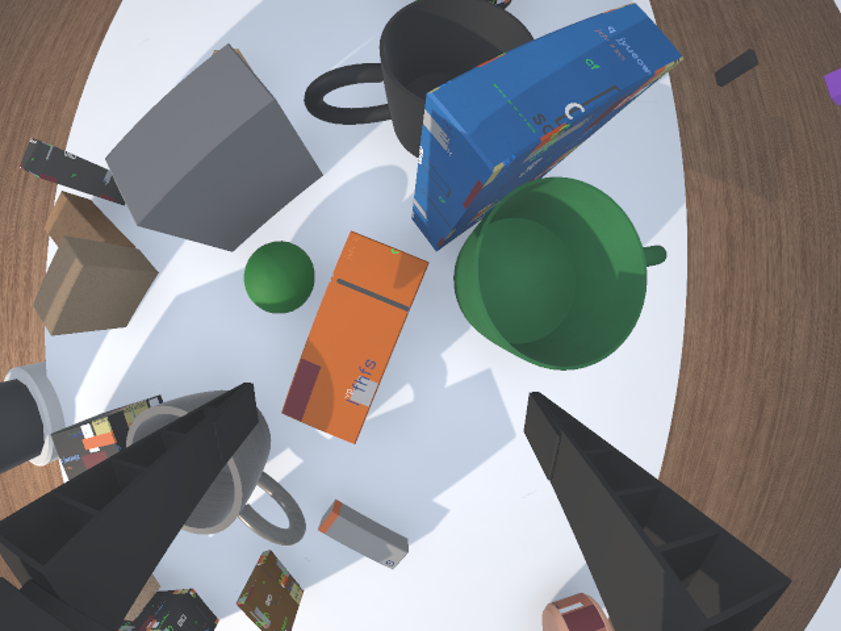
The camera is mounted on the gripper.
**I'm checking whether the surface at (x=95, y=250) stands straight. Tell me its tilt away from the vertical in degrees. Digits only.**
0

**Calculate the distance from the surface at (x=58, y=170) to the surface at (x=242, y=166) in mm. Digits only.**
131

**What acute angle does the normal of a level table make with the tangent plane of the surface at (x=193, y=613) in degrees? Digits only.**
0

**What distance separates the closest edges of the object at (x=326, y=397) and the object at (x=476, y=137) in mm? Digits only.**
12

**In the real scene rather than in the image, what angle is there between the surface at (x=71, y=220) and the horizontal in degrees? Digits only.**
0

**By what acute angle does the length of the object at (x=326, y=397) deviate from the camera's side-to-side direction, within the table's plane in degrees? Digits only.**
68

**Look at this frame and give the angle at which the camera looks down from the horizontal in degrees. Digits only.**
86

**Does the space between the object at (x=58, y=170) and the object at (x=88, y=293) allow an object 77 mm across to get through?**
Nope

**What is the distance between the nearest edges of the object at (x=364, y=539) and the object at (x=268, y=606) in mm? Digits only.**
54

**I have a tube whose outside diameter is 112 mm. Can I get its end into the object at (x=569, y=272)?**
Nope

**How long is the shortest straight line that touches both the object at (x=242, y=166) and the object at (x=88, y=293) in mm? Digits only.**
52

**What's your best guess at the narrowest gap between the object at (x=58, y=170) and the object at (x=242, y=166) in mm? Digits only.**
68

